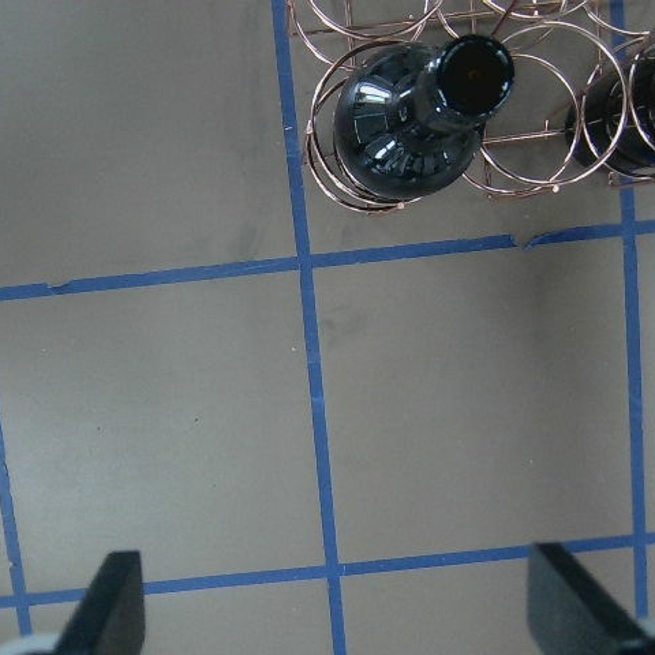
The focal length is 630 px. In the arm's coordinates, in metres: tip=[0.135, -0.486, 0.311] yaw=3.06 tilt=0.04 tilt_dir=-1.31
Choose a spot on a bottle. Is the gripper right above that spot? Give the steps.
Bottle: pixel (442, 96)
Where the gripper would land: (307, 381)
Offset right in the image ≈ 0.042 m
Offset up in the image ≈ 0.132 m
Image right, in the arm's axes = (cos(yaw), sin(yaw)) = (cos(3.06), sin(3.06)) = (-0.997, 0.082)
Image up, in the arm's axes = (-sin(yaw), cos(yaw)) = (-0.082, -0.997)
Move = offset right * image right + offset up * image up = 0.042 * (-0.997, 0.082) + 0.132 * (-0.082, -0.997) = (-0.053, -0.128) m
Goal = tip + move = (0.135, -0.486) + (-0.053, -0.128) = (0.082, -0.614) m
Length of the move = sqrt((-0.053)^2 + (-0.128)^2) = 0.139 m
Lined up (within 0.02 m)? 0.139 >= 0.02, so no
